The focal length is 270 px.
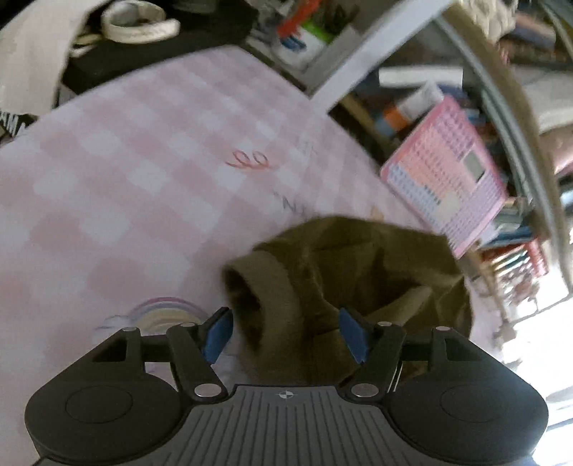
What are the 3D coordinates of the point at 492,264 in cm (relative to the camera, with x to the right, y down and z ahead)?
(68.1, 5.4, 69.7)

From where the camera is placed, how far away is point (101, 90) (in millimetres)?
169

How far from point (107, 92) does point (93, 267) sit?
16.8 centimetres

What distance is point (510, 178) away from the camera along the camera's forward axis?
438mm

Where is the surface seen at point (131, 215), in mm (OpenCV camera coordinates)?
(-103, -21, 154)

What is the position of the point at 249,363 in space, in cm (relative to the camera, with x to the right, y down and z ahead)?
(-2.4, 7.4, 16.0)

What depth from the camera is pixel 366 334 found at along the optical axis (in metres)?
0.101

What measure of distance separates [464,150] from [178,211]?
1.662 ft

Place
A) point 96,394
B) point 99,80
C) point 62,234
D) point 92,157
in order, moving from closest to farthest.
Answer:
point 96,394, point 62,234, point 92,157, point 99,80

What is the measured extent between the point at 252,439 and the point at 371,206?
361 millimetres

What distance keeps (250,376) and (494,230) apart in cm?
68.8

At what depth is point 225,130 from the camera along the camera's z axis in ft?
0.805

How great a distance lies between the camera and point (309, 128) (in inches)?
14.15

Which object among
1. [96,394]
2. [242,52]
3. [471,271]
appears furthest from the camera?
[471,271]

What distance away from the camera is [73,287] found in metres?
0.113

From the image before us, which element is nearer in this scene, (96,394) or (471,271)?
(96,394)

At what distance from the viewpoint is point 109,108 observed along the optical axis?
16.9cm

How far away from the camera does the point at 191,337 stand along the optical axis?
9.2cm

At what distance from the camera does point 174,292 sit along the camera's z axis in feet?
0.502

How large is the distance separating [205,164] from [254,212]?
0.195ft

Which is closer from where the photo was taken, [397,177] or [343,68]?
[343,68]

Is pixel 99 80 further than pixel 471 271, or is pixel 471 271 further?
pixel 471 271

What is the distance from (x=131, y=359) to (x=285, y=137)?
0.296 meters
